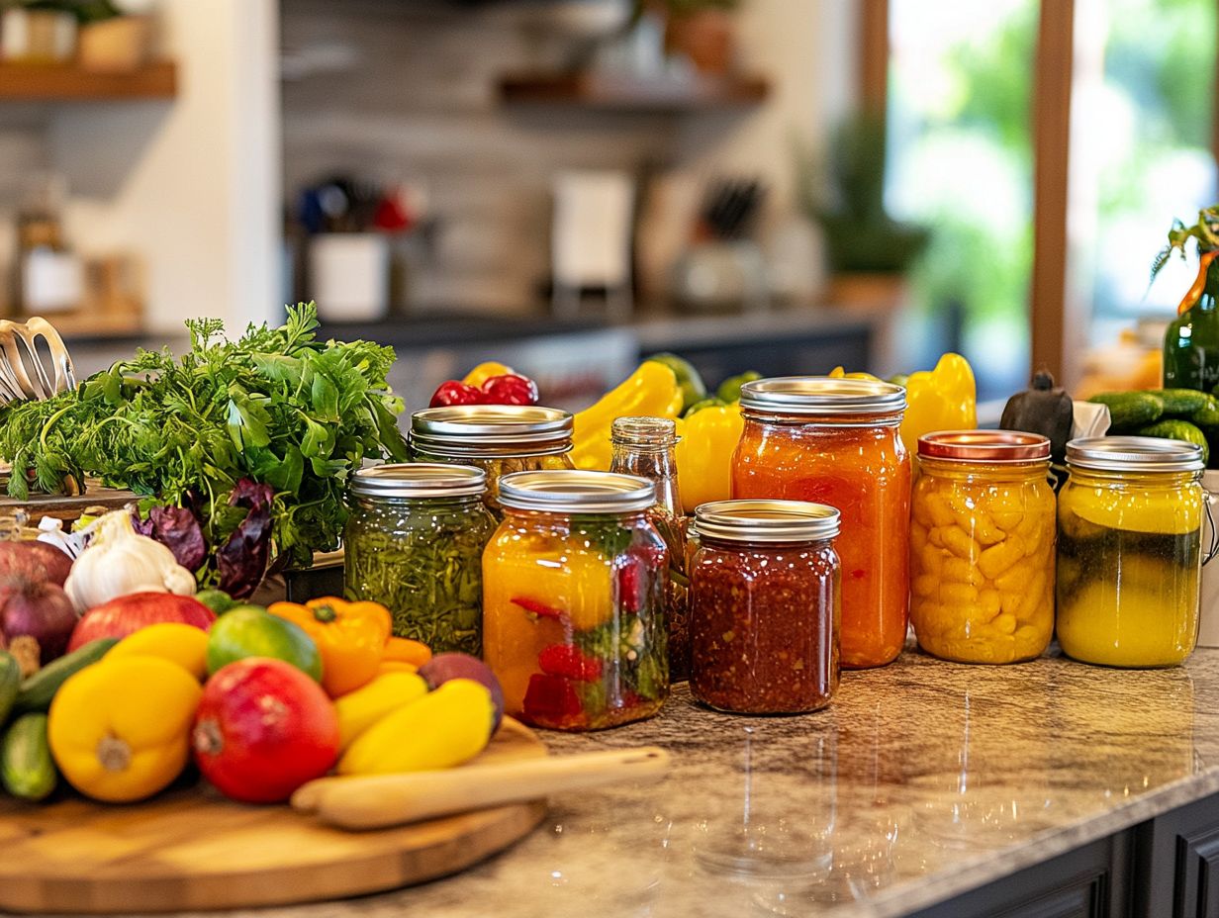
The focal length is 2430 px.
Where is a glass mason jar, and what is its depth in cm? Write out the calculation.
Location: (845, 479)
Endpoints: (797, 377), (901, 650)
Size in the image = sqrt((901 - 797)^2 + (650 - 377)^2) = 292 px
Real size: about 15.9 cm
Depth = focal length * real size / size in the image = 2430 * 15.9 / 292 = 132.3 cm
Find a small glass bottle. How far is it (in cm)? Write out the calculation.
Location: (666, 514)
Endpoints: (641, 417), (688, 676)
Size in the image = sqrt((688 - 641)^2 + (676 - 417)^2) = 263 px
Real size: about 14.1 cm
Depth = focal length * real size / size in the image = 2430 * 14.1 / 263 = 130.3 cm
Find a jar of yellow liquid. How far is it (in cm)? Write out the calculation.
Location: (1129, 551)
Endpoints: (1124, 666), (1134, 436)
Size in the image = sqrt((1134 - 1124)^2 + (666 - 436)^2) = 230 px
Real size: about 12.6 cm
Depth = focal length * real size / size in the image = 2430 * 12.6 / 230 = 133.1 cm
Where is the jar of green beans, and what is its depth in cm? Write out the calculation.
Location: (420, 550)
Endpoints: (398, 465), (446, 650)
Size in the image = sqrt((446 - 398)^2 + (650 - 465)^2) = 191 px
Real size: about 9.8 cm
Depth = focal length * real size / size in the image = 2430 * 9.8 / 191 = 124.7 cm
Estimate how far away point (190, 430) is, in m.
1.25
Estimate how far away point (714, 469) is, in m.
1.42
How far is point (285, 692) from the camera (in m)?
1.07
